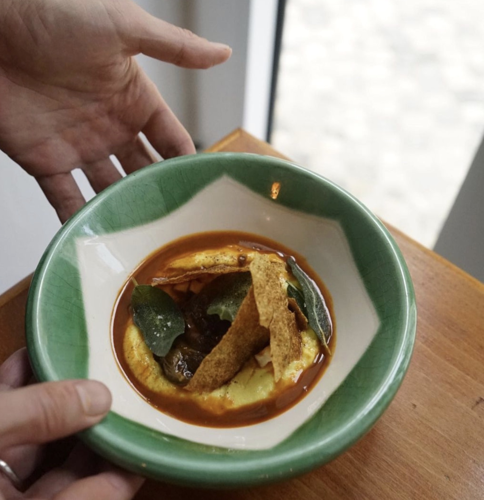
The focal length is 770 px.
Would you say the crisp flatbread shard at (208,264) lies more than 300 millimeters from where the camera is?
Yes
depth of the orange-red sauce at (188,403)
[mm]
Around 385 millimeters
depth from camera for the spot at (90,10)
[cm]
Around 45.4 centimeters
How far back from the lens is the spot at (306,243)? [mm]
Around 447 millimeters
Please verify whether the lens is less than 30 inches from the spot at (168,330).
Yes
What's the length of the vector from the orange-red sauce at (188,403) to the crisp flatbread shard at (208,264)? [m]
Around 0.089 meters
